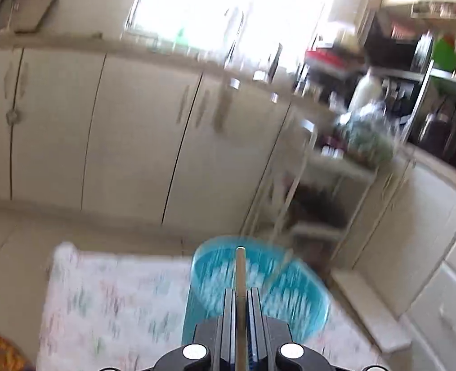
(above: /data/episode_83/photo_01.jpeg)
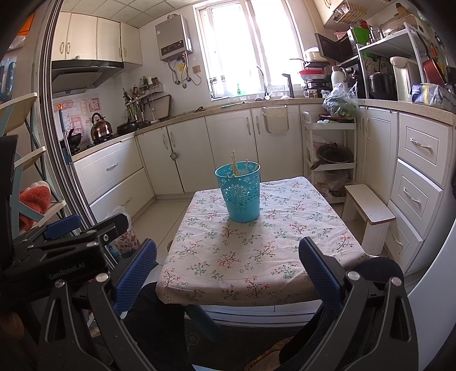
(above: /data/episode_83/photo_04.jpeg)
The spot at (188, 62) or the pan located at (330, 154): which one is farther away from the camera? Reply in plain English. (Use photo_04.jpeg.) the spot at (188, 62)
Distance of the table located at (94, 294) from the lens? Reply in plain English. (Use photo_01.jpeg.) 33.1 cm or so.
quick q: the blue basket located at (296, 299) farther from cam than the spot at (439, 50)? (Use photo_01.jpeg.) No
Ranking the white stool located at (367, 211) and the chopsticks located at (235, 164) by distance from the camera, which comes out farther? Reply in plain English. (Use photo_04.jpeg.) The white stool, I'd say.
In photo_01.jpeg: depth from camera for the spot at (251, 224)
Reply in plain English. Close to 124.2 cm.
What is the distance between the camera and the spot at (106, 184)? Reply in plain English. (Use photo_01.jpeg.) Approximately 107.2 cm.
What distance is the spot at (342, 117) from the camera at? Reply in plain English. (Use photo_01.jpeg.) Estimated at 101.6 cm.
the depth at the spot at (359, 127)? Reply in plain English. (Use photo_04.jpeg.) About 84.3 cm from the camera.
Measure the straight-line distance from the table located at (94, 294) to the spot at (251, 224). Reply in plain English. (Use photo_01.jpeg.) 95.7 cm
